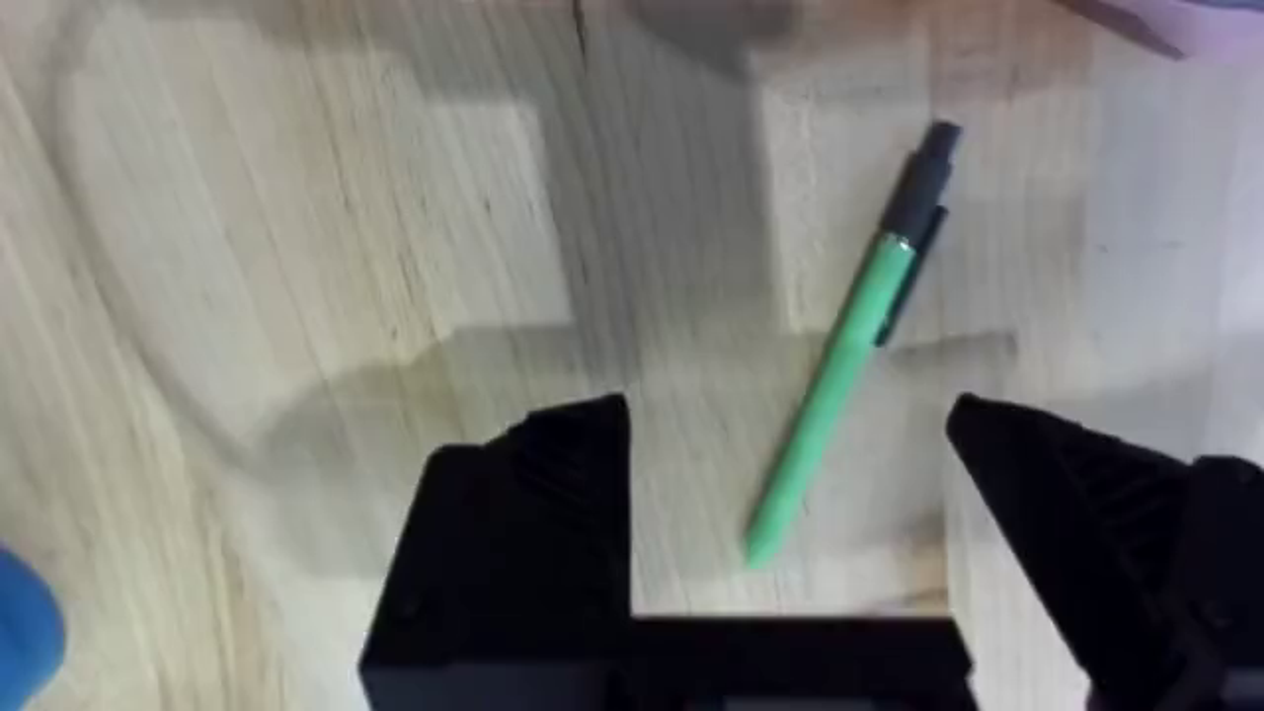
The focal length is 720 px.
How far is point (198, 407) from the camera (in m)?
0.21
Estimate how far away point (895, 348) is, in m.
0.22
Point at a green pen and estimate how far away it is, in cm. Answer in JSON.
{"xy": [915, 216], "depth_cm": 20.0}
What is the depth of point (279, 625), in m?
0.24
